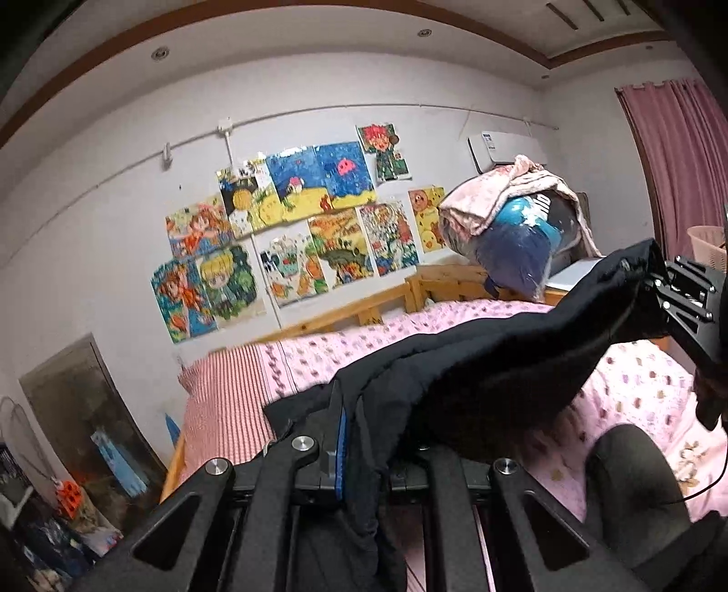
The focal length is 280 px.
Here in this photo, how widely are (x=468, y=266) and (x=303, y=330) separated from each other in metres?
0.776

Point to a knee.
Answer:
(633,483)

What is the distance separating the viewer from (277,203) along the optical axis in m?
1.186

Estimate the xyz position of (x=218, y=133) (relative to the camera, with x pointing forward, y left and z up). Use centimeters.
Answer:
(101.5, 68.0, 88.2)

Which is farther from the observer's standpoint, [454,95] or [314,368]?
[454,95]

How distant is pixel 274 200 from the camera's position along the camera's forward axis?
1.179 meters

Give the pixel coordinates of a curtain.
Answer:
[674, 160]

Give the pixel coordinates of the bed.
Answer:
(637, 387)

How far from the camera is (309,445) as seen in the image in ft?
0.243

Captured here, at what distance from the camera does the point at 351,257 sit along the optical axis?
135.8 centimetres

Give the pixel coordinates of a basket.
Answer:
[708,242]

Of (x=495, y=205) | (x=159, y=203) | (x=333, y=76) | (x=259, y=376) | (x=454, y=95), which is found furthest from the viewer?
(x=454, y=95)

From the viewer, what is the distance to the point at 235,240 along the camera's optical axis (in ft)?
3.776

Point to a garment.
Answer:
[478,364]

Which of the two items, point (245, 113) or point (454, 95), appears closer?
point (245, 113)

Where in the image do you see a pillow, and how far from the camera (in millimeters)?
[223,401], 540 millimeters

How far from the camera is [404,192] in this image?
55.05 inches

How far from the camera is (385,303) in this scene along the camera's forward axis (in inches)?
55.82

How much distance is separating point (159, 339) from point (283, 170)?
0.993 meters

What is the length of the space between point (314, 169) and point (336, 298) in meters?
0.653

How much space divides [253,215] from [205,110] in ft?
2.180

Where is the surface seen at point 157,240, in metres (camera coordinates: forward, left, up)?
(1.014, 0.929, 0.350)

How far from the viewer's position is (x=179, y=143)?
0.955m
